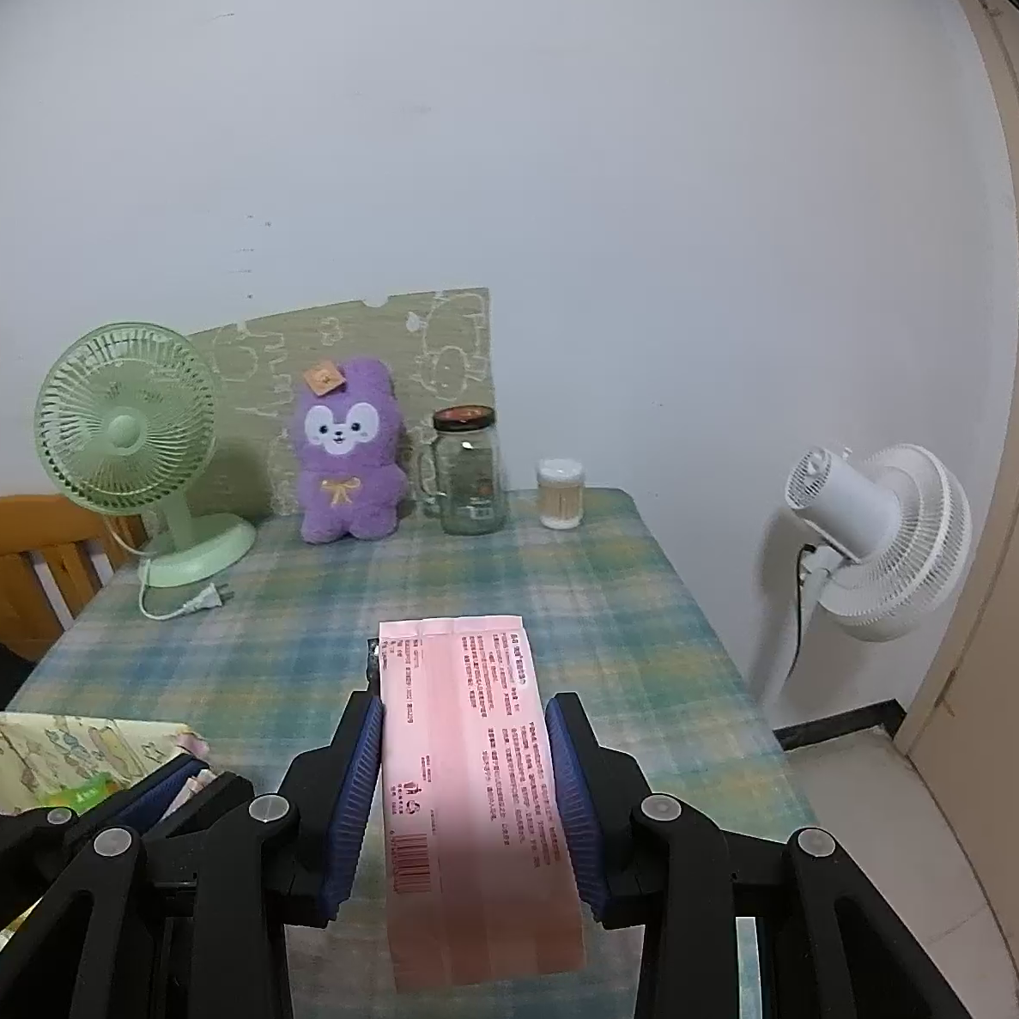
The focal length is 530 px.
Q1. Suppose the photo is turned upside down. Does the pink paper packet at pixel <479, 872> end up nearer the top than the green desk fan at pixel <126, 403>?
A1. yes

Q2. Does a rightward nudge carry the purple plush bear at pixel <350, 485> away from the centre or toward the centre of the image?
A2. toward the centre

Q3. Under the convention that brightness falls off with distance from the lens in a depth image, which object shows up more brightly, the purple plush bear at pixel <350, 485> or the pink paper packet at pixel <479, 872>?
A3. the pink paper packet

Q4. For someone standing across from the camera and looking straight back at it, is the purple plush bear at pixel <350, 485> to the left or right of the green desk fan at pixel <126, 403>?
A4. left

Q5. If the green desk fan at pixel <126, 403> were slid sideways to the nearer side edge of the photo, which edge would it reach, left or right?
A5. left

Q6. If an ultrasonic sensor beside the lens pinged both, which echo would return last: the green desk fan at pixel <126, 403> or the pink paper packet at pixel <479, 872>?
A6. the green desk fan

